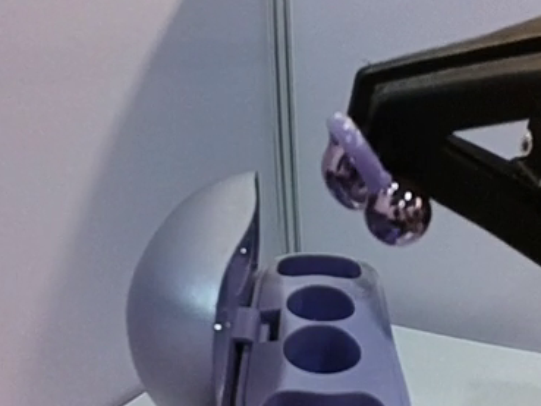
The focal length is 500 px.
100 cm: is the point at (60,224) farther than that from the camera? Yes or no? No
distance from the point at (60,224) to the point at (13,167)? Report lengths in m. 0.100
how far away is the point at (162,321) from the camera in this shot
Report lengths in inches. 3.1
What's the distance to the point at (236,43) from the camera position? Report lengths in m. 0.842
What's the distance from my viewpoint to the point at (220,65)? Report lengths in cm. 82.0
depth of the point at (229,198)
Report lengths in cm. 9.5
